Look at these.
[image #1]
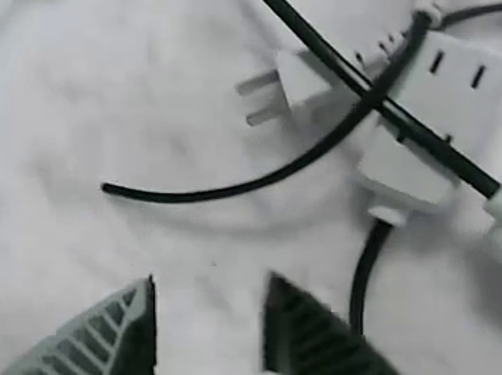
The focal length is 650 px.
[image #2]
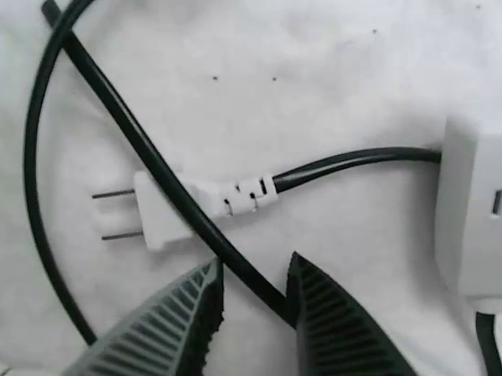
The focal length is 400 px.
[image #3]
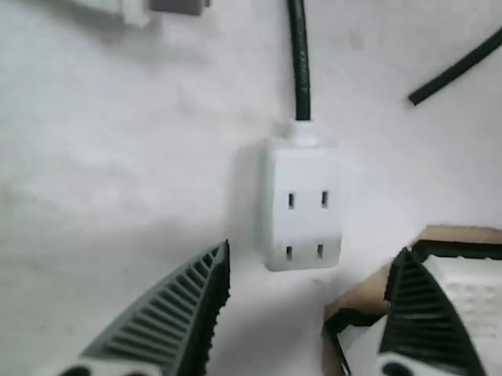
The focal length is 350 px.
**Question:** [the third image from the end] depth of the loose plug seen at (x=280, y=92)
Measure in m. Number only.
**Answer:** 0.22

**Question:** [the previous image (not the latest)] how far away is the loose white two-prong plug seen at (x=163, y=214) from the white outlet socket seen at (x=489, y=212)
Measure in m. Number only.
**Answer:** 0.09

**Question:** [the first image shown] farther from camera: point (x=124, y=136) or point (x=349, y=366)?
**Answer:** point (x=124, y=136)

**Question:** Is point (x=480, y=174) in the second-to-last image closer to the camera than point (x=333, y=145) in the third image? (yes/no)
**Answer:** Yes

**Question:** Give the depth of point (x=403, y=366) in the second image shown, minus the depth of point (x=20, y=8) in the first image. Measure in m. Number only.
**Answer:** -0.16

